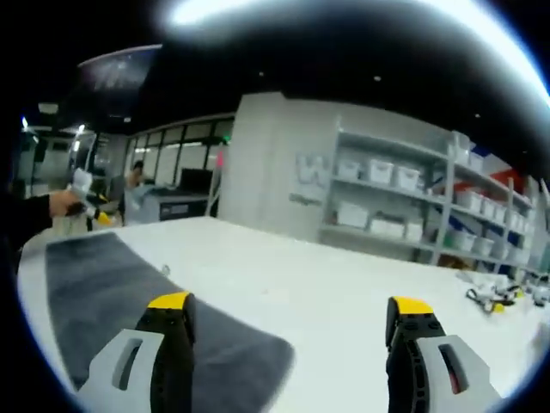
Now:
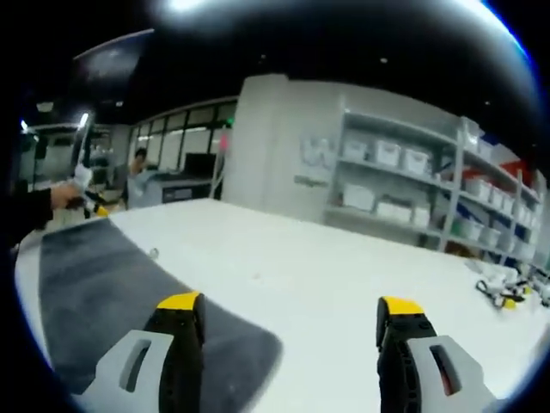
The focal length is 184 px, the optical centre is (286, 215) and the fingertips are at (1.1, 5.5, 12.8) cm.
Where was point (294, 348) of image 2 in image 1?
[303, 353]
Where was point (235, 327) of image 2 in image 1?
[247, 335]
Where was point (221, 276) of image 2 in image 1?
[230, 291]
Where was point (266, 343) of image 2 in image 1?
[279, 350]
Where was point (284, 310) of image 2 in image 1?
[291, 321]
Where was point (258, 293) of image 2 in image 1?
[266, 307]
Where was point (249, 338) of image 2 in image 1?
[262, 346]
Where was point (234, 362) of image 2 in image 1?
[252, 367]
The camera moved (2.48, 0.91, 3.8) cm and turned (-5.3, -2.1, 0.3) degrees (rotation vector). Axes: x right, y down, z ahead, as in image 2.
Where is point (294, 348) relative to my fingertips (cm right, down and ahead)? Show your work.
Match in image 1: (303, 353)
Lens distortion: too large to triangulate
Depth ~ 20.1 cm
Right of the camera ~ 1.1 cm
Down from the camera ~ 18.2 cm
From the fingertips = (right, down, depth) - fingertips = (1.1, 18.2, 20.1) - (1.1, 5.5, 12.8) = (0.0, 12.7, 7.3) cm
Is that point where the fingertips would close? no
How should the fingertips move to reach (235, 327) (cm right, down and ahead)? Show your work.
Match in image 1: (247, 335)
Lens distortion: too large to triangulate
Depth ~ 21.1 cm
Right of the camera ~ -7.1 cm
Down from the camera ~ 15.5 cm
From the fingertips = (right, down, depth) - fingertips = (-7.1, 15.5, 21.1) - (1.1, 5.5, 12.8) = (-8.2, 10.0, 8.3) cm
Is that point where the fingertips would close? no
